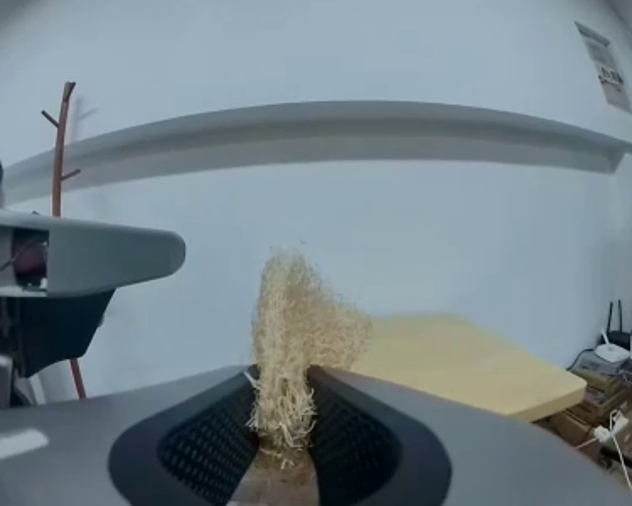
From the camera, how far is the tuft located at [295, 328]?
10.6 centimetres

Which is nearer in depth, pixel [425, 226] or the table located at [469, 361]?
the table located at [469, 361]

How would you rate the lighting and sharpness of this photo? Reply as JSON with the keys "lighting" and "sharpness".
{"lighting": "even indoor light", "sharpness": "slightly soft"}

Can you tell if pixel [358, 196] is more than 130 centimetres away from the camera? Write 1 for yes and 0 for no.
0

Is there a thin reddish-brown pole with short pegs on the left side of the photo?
Yes, a thin reddish-brown pole with short pegs stands on the left.

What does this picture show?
A gripper with dark, textured fingers holds a shaggy, straw-coloured bundle of strands in front of a pale wall, with a light yellow tabletop behind it.

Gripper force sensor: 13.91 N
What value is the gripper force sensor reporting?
13.91 N

